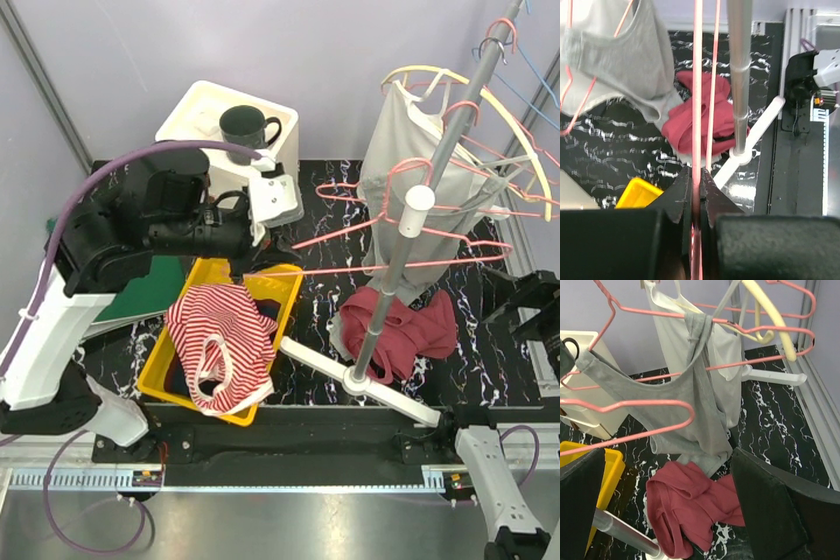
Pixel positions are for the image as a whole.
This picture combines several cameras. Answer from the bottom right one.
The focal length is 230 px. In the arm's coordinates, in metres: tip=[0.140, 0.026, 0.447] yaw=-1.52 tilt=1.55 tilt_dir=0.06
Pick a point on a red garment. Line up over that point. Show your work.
Red garment: pixel (684, 507)
Going straight down, the gripper lands at: (730, 557)
Gap right in the image ~ -0.077 m
Gap up in the image ~ 0.091 m
Image right, in the arm's axes = (cos(yaw), sin(yaw)) = (cos(-1.52), sin(-1.52)) = (0.051, -0.999)
Image up, in the arm's axes = (-sin(yaw), cos(yaw)) = (0.999, 0.051)
Move = gap right * image right + gap up * image up = -0.077 * (0.051, -0.999) + 0.091 * (0.999, 0.051) = (0.087, 0.082) m
New position = tip + move = (0.140, 0.026) + (0.087, 0.082) = (0.227, 0.108) m
Length of the move = sqrt(0.087**2 + 0.082**2) = 0.120 m
Lined up before the move (within 0.02 m)? 0.120 >= 0.02, so no
